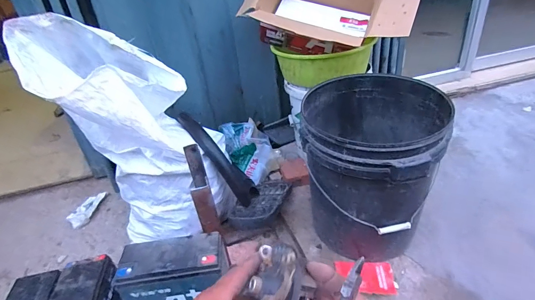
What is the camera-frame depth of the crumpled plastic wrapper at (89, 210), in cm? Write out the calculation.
Opposite edges: (71, 225), (107, 192)
Real span parallel to the image plane ≈ 17.5 cm
Apparent span = sqrt((107 - 71)^2 + (225 - 192)^2) = 49 px
Focal length ≈ 310 px
Depth = focal length * real span / apparent span = 310 * 17.5 / 49 = 110.7 cm
